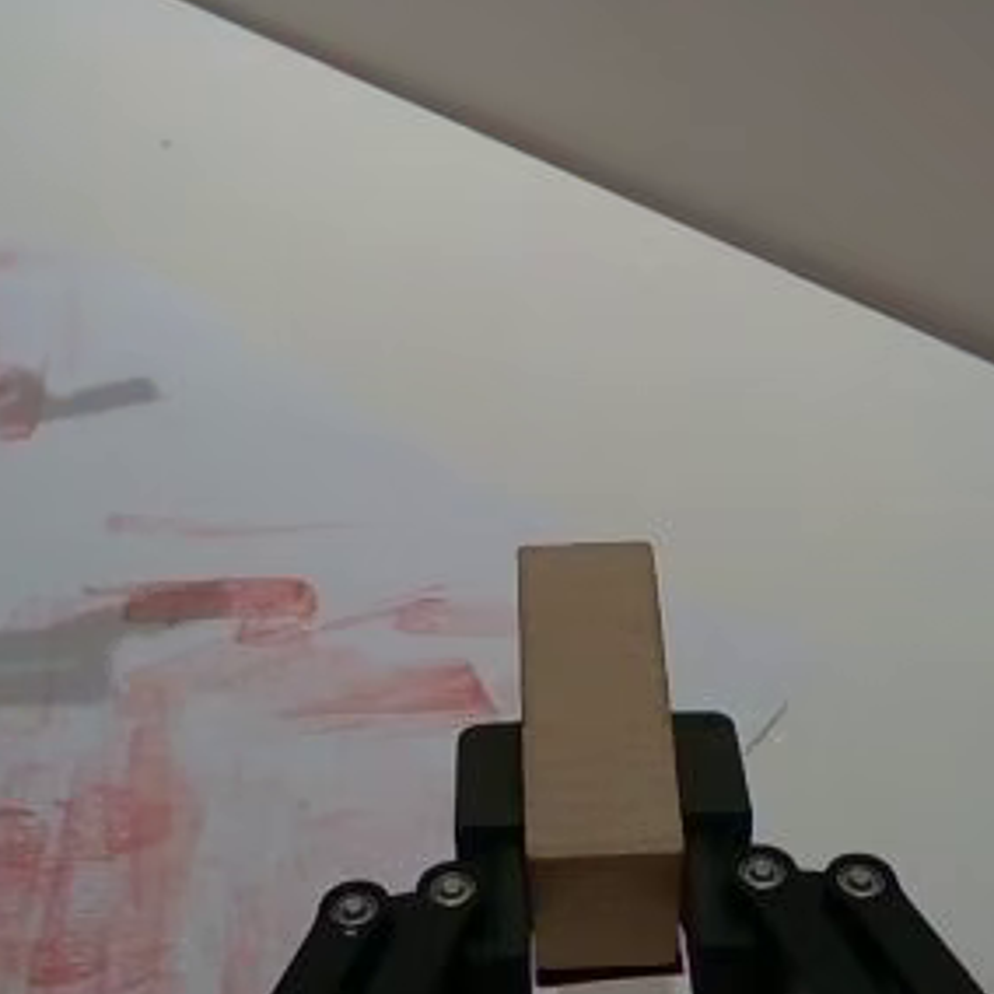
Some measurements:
[request] Can the hand, opened 30 mm, get around the stamp?
[reply] Yes.
[request] How long would the stamp be if I held it up to a ruler? Reply in plain English.
[reply] About 50 mm.
[request] From the camera, how far is the stamp? Reply in plain English.
[reply] Its depth is about 155 mm.
